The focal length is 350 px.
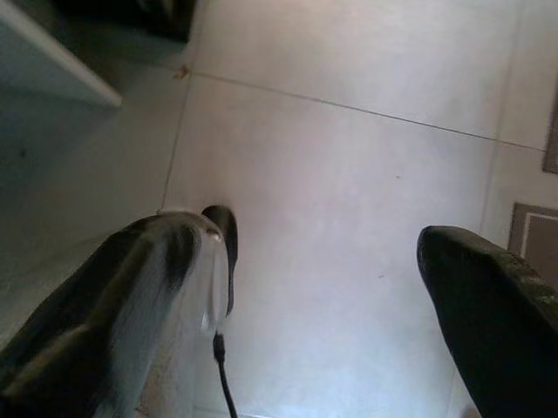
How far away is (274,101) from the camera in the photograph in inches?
24.06

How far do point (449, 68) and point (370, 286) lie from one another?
414mm

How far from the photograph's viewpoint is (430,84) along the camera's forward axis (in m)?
0.625

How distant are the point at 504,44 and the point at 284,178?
1.509 ft

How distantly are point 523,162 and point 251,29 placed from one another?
537 millimetres

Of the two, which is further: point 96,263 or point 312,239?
point 312,239

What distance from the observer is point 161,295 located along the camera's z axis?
0.077 m

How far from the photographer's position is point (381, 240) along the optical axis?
63.5 centimetres

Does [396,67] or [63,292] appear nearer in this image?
[63,292]

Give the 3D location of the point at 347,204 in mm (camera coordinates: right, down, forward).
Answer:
(122, -4, 629)

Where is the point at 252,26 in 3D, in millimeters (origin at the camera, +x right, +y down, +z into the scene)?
(-45, -307, 604)

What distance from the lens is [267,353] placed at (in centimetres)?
64.2

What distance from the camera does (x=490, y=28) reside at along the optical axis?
0.628m

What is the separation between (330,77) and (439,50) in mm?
202

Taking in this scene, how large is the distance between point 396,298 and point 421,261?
58.6cm

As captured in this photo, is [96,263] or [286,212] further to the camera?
[286,212]

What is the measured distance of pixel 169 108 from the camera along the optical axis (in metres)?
0.601

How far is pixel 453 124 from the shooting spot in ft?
2.066

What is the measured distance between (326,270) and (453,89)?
394mm

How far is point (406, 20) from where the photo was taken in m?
0.617

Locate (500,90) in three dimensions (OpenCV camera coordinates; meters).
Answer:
(0.396, -0.208, 0.632)
